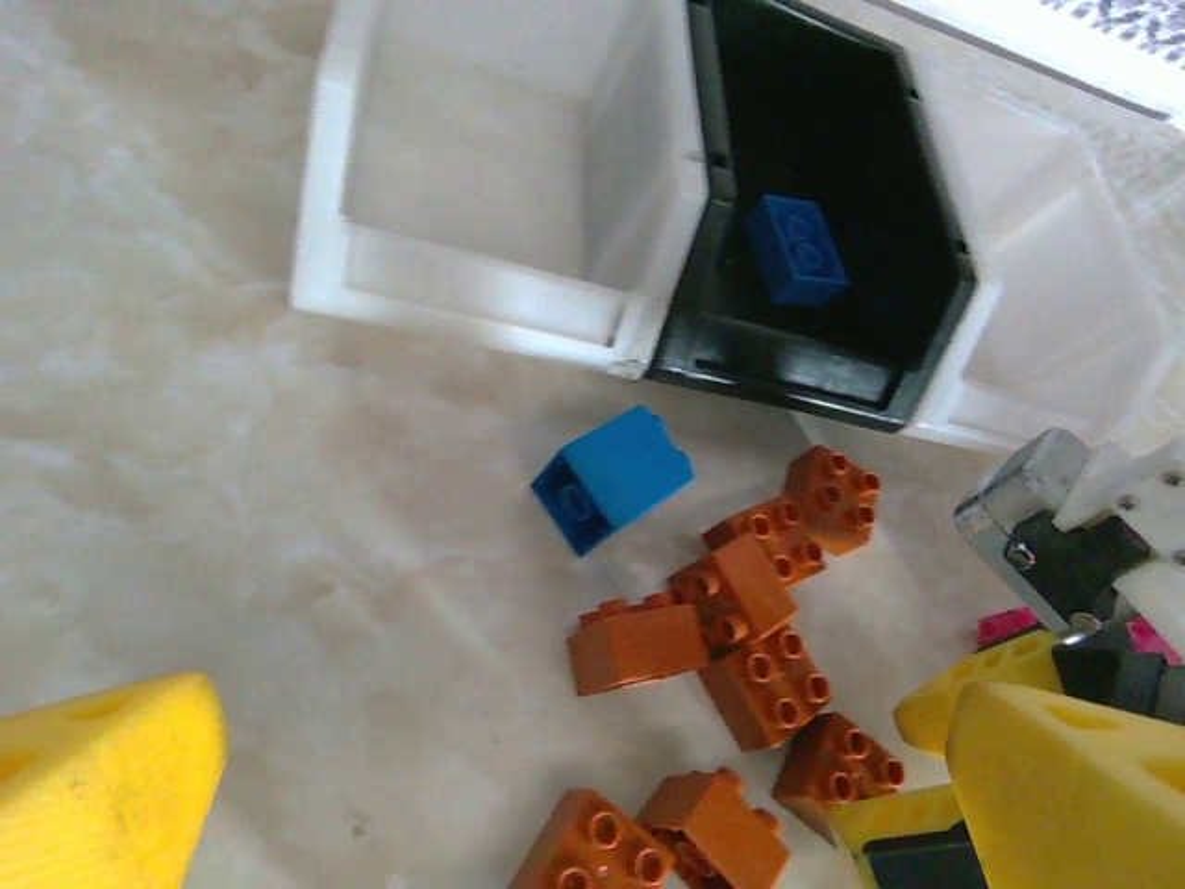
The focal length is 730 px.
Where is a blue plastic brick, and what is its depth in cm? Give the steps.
Position in the image: (610, 478)
Edges: (551, 515), (669, 436)
Apparent size = sqrt((669 - 551)**2 + (515 - 436)**2) = 142 px
True size ~ 4.9 cm
Distance from the camera = focal length * true size / apparent size = 730 * 4.9 / 142 = 25.2 cm
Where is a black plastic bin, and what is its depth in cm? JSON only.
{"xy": [850, 163], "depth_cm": 34.7}
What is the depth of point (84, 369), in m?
0.217
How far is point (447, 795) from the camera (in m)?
0.206
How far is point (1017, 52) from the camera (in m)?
0.602
